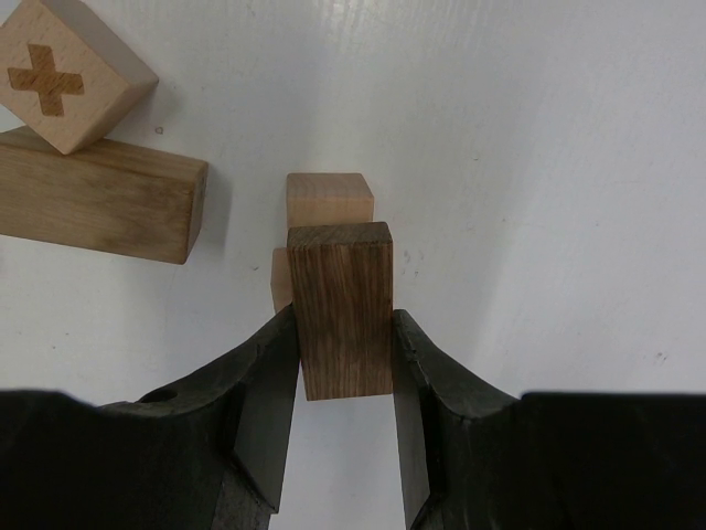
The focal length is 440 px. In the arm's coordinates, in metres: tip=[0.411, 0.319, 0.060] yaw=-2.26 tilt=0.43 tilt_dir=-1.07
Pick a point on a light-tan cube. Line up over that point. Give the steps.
Light-tan cube: pixel (329, 199)
Where the gripper would land: (346, 316)
Gap right in the image: about -0.003 m
Gap up in the image: about 0.037 m
Image right, in the arm's axes = (cos(yaw), sin(yaw)) = (cos(-2.26), sin(-2.26)) = (-0.636, -0.772)
Image up, in the arm's axes = (-sin(yaw), cos(yaw)) = (0.772, -0.636)
Move = gap right * image right + gap up * image up = -0.003 * (-0.636, -0.772) + 0.037 * (0.772, -0.636) = (0.030, -0.021) m
New position = tip + move = (0.411, 0.319) + (0.030, -0.021) = (0.441, 0.298) m
Length of the move = sqrt(0.030^2 + (-0.021)^2) = 0.037 m
Lined up before the move (within 0.02 m)? 0.037 >= 0.02, so no
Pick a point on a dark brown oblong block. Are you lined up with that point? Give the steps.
Dark brown oblong block: pixel (342, 304)
Where the gripper would land: (346, 316)
Gap right in the image: about -0.003 m
Gap up in the image: about 0.011 m
Image right, in the arm's axes = (cos(yaw), sin(yaw)) = (cos(-2.26), sin(-2.26)) = (-0.636, -0.772)
Image up, in the arm's axes = (-sin(yaw), cos(yaw)) = (0.772, -0.636)
Move = gap right * image right + gap up * image up = -0.003 * (-0.636, -0.772) + 0.011 * (0.772, -0.636) = (0.010, -0.005) m
New position = tip + move = (0.411, 0.319) + (0.010, -0.005) = (0.421, 0.314) m
Length of the move = sqrt(0.010^2 + (-0.005)^2) = 0.011 m
Lined up (within 0.02 m)? 0.011 < 0.02, so yes
